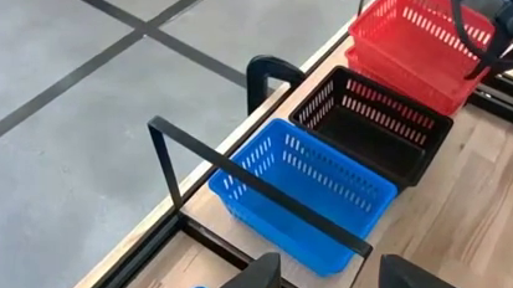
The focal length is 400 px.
Q1. right or left: gripper position relative to the blue basket at column 286, row 157 in the photo?
A. left B. right
A1. B

Q2. Pretend the robot grabs the black basket at column 370, row 121 and brings it to the blue basket at column 286, row 157. Does the gripper carry it left or right in the frame?
A. right B. left
A2. B

Q3. Is it true that advancing the gripper 30 inches would make its fingertips overshoot the blue basket at column 286, row 157?
A. No B. Yes
A3. B

